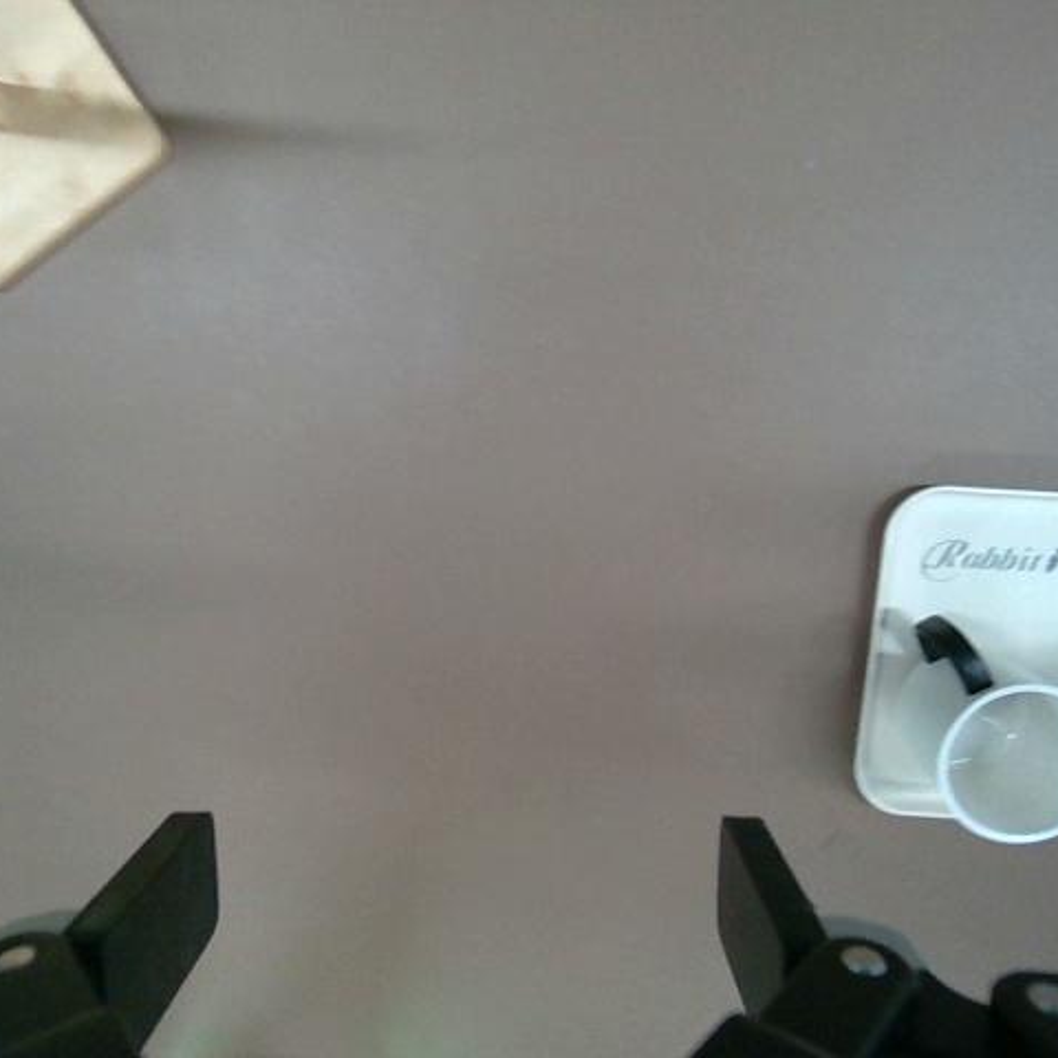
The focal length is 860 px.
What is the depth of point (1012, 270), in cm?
51.3
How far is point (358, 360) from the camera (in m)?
0.55
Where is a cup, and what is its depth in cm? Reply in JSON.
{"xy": [1026, 750], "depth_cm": 55.4}
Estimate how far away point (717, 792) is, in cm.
58.5
